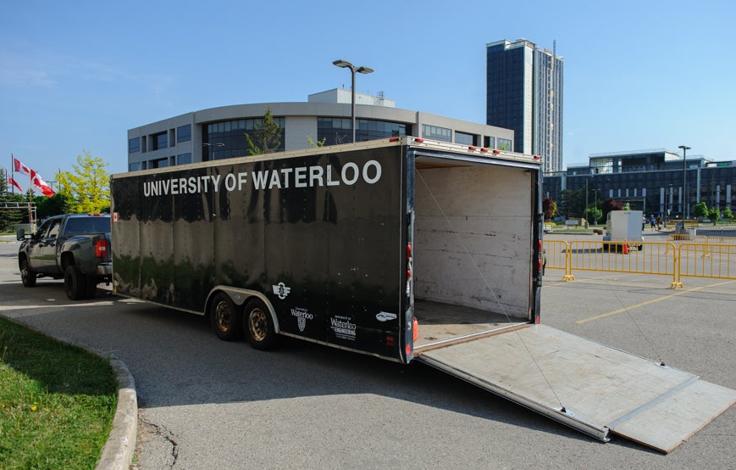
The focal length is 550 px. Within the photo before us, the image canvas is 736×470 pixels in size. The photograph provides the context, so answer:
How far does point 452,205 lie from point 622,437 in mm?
4933

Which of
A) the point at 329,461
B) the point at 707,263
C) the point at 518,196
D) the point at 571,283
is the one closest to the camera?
the point at 329,461

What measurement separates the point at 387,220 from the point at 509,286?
9.77ft

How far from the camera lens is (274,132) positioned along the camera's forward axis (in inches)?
978

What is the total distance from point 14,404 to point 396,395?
375 cm

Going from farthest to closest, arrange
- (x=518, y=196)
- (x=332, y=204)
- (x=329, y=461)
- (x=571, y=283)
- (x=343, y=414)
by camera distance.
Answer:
(x=571, y=283)
(x=518, y=196)
(x=332, y=204)
(x=343, y=414)
(x=329, y=461)

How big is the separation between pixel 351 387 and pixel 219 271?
3.14 m

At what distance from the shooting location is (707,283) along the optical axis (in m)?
15.4

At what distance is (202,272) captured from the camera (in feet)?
28.5

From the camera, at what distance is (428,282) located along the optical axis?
381 inches

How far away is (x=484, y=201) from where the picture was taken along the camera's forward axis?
28.0 feet

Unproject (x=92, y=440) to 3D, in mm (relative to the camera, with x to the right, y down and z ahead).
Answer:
(-2220, 1657, 4441)

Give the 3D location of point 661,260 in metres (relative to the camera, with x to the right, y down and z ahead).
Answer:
(12.20, 1.04, 22.69)

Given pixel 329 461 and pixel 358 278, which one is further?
pixel 358 278

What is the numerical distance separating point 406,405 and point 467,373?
72cm

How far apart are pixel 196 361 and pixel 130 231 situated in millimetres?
4183

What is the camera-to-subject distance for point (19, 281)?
58.0 ft

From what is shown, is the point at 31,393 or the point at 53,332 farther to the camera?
the point at 53,332

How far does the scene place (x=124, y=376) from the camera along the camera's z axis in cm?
622

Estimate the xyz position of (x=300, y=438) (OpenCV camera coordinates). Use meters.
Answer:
(-0.60, 1.79, 4.84)

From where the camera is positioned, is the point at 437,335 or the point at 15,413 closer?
the point at 15,413

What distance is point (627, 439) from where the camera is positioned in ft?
15.7

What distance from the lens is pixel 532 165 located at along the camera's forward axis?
7.62m
